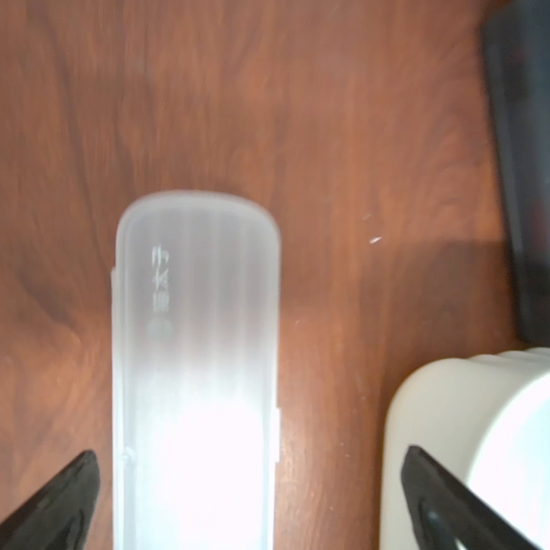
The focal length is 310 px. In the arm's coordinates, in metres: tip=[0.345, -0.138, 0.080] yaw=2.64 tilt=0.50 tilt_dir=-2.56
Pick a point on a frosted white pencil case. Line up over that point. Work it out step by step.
Frosted white pencil case: at (196, 333)
Going straight down, the gripper lands at: (221, 383)
Error right in the image ≈ -0.012 m
Error up in the image ≈ 0.026 m
Image right, in the arm's axes = (cos(yaw), sin(yaw)) = (cos(2.64), sin(2.64)) = (-0.877, 0.481)
Image up, in the arm's axes = (-sin(yaw), cos(yaw)) = (-0.481, -0.877)
Move = error right * image right + error up * image up = -0.012 * (-0.877, 0.481) + 0.026 * (-0.481, -0.877) = (-0.002, -0.029) m
Target = tip + move = (0.345, -0.138) + (-0.002, -0.029) = (0.343, -0.167) m
Distance to move = sqrt((-0.002)^2 + (-0.029)^2) = 0.029 m
Lined up to begin with (within 0.02 m)? 0.029 >= 0.02, so no
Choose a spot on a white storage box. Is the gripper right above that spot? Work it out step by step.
White storage box: at (440, 390)
Going straight down, the gripper lands at: (221, 383)
Error right in the image ≈ 0.107 m
Error up in the image ≈ -0.002 m
Image right, in the arm's axes = (cos(yaw), sin(yaw)) = (cos(2.64), sin(2.64)) = (-0.877, 0.481)
Image up, in the arm's axes = (-sin(yaw), cos(yaw)) = (-0.481, -0.877)
Move = error right * image right + error up * image up = 0.107 * (-0.877, 0.481) + (-0.002) * (-0.481, -0.877) = (-0.093, 0.053) m
Target = tip + move = (0.345, -0.138) + (-0.093, 0.053) = (0.252, -0.085) m
Distance to move = sqrt((-0.093)^2 + 0.053^2) = 0.107 m
Lined up (within 0.02 m)? 0.107 >= 0.02, so no
